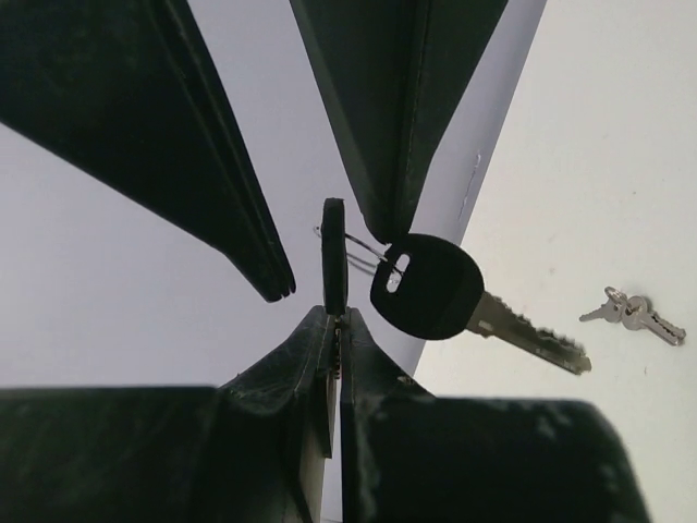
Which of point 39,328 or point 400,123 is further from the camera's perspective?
point 39,328

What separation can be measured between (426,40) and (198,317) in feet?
2.263

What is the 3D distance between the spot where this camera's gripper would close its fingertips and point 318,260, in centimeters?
52.8

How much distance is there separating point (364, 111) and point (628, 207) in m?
0.258

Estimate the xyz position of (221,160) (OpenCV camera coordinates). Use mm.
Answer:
(-22, -17, 71)

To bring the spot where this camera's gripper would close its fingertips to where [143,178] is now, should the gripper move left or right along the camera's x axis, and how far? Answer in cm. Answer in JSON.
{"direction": "left", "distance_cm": 2.8}

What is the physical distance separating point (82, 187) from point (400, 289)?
65.8 centimetres

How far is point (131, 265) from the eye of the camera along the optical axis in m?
0.663

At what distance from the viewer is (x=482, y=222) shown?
0.552 meters

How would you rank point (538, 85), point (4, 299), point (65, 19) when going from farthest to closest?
point (4, 299)
point (538, 85)
point (65, 19)

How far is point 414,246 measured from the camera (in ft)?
0.390

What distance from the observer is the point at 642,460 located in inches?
8.54

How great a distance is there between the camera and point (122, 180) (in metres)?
0.065

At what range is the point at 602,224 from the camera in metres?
0.300

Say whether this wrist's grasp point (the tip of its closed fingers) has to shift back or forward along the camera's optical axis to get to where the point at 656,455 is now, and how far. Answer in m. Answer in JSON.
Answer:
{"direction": "forward", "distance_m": 0.060}

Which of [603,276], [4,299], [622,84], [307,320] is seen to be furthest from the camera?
[4,299]

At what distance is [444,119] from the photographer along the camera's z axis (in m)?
0.090

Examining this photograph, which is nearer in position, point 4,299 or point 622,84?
point 622,84

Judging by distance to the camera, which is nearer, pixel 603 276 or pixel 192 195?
pixel 192 195

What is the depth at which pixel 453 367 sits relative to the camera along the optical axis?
521 mm

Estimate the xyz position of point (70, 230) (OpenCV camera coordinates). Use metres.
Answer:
(-0.429, -0.053, 0.640)

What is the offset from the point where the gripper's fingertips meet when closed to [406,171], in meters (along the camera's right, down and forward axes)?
(0.017, -0.037, -0.053)

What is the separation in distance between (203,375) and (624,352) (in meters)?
0.654

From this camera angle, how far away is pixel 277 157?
2.046ft

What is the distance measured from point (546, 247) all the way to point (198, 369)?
59.4 cm

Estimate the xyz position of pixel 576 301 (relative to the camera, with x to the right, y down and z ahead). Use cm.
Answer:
(16.2, 2.6, 30.8)

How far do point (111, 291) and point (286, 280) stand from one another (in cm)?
68.1
